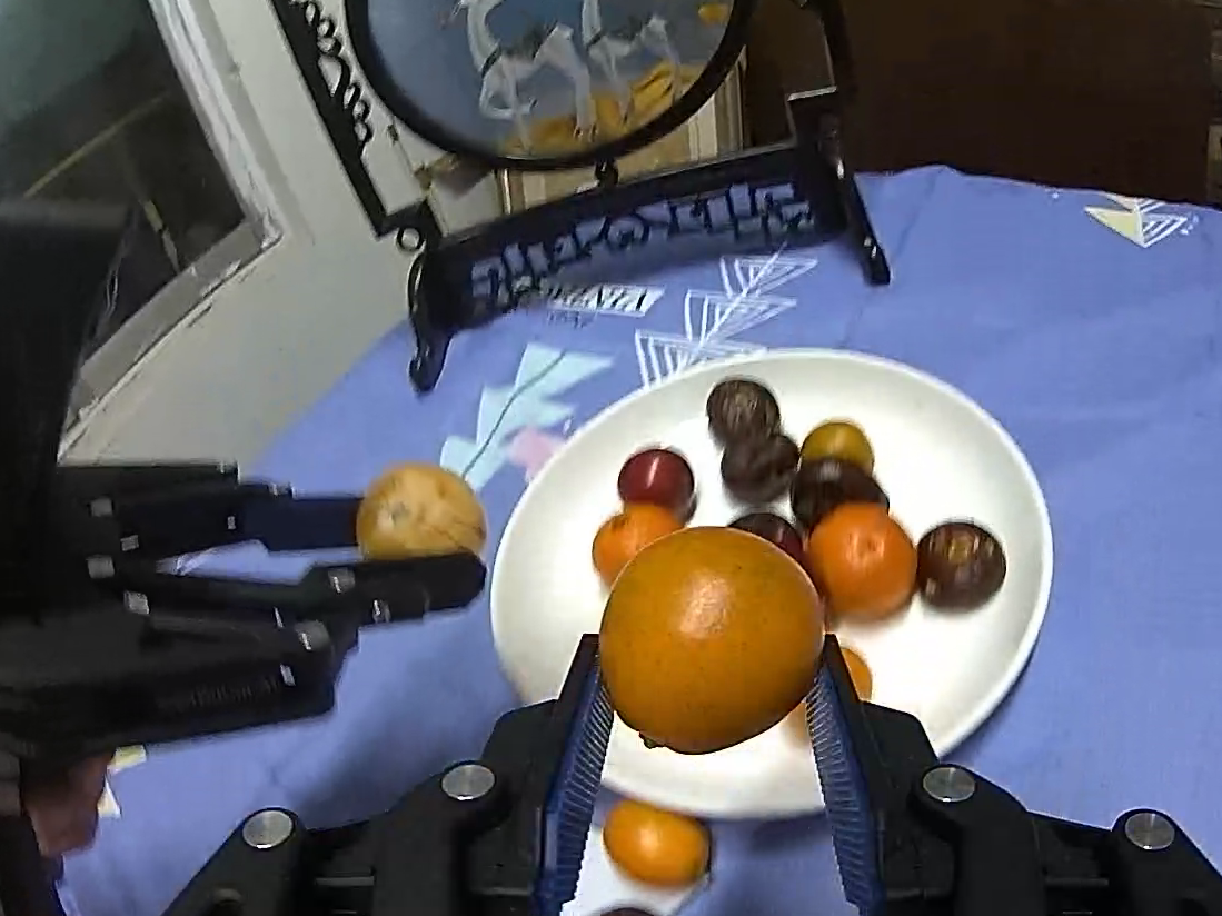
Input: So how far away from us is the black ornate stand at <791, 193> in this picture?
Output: approx. 51.4 centimeters
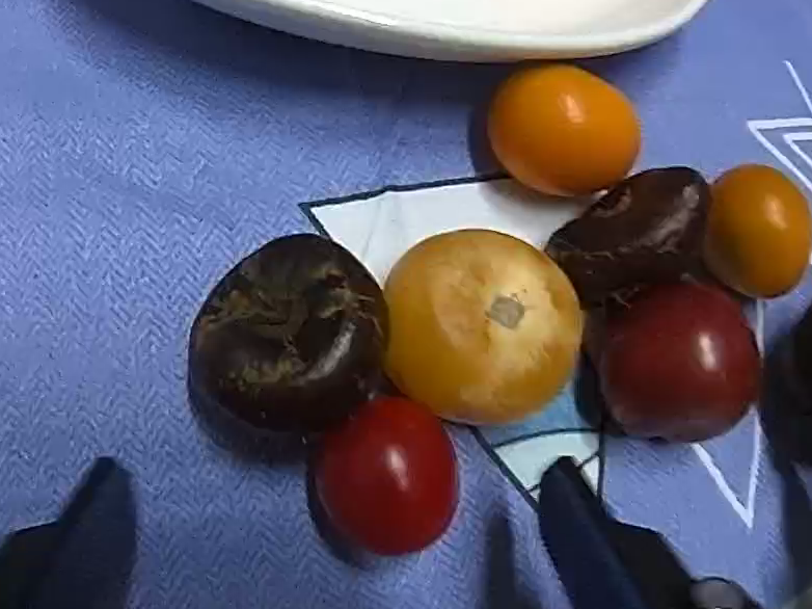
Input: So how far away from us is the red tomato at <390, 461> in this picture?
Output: approx. 11.3 centimeters
